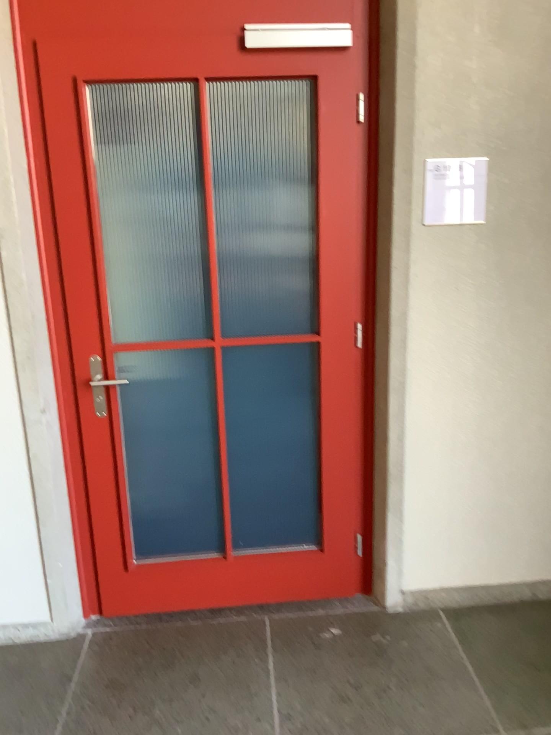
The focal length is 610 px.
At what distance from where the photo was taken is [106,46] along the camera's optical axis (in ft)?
6.42

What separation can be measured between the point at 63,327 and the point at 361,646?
158cm

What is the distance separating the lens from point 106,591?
2428 millimetres

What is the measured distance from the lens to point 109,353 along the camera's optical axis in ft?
7.06

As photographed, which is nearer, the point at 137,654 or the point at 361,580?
the point at 137,654

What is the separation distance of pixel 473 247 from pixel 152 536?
164 cm

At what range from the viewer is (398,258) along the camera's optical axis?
2129 millimetres

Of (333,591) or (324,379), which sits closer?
(324,379)

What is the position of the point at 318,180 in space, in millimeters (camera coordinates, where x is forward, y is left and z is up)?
(2100, -152, 613)

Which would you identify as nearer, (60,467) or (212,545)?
(60,467)

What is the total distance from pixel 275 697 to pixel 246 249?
1.52 meters

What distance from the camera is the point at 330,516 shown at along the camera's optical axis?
2402 mm

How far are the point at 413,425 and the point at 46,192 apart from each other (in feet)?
4.99

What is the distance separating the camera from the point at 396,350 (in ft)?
7.24

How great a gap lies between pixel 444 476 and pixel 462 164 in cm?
115

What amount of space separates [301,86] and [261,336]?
860mm

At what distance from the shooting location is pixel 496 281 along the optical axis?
2178 mm

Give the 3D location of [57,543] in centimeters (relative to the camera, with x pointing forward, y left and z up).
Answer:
(227, 81, -68)

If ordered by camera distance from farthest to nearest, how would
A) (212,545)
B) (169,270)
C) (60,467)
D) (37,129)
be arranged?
(169,270) > (212,545) > (60,467) > (37,129)

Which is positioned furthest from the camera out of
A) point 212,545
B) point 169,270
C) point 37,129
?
point 169,270

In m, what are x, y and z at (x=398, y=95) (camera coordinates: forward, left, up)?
(2.01, -0.41, 0.87)

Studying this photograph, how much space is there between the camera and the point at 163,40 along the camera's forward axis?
1.96 metres

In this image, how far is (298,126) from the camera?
6.79 feet
